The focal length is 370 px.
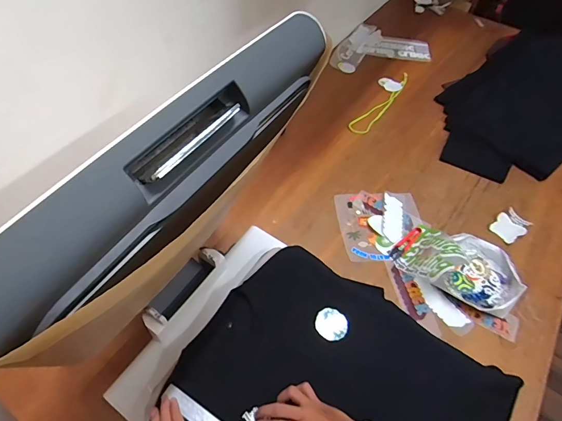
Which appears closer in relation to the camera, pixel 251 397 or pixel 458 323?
pixel 251 397

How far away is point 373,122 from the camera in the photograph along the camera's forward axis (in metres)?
1.125

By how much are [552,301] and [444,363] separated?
14.83 inches

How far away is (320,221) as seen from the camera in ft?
2.965

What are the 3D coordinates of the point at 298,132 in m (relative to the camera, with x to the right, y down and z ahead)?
(0.053, -0.234, 1.100)

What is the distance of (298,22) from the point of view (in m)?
0.381

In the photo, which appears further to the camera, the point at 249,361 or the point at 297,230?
the point at 297,230

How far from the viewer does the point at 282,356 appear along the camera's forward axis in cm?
67.9

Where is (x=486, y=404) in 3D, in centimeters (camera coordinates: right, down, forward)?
(34.4, 32.7, 63.6)

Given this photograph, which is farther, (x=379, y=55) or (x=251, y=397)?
(x=379, y=55)

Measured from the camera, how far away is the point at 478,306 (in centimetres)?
81.1

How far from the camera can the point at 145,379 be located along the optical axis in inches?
23.75

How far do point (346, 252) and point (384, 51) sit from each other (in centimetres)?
87.7

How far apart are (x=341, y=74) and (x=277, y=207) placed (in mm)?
611

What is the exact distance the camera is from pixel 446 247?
81.4 centimetres

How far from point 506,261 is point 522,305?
0.328ft

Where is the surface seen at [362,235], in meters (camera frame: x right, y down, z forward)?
(0.198, 0.061, 0.902)

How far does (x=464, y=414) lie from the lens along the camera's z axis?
0.605 m

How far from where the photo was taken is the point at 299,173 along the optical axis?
3.314 feet

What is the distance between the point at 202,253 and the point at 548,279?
79.5 cm

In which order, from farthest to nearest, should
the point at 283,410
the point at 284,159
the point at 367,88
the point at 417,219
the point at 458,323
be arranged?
the point at 367,88 > the point at 284,159 > the point at 417,219 > the point at 458,323 > the point at 283,410

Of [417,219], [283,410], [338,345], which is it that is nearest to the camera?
[283,410]

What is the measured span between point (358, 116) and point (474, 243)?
1.618 feet
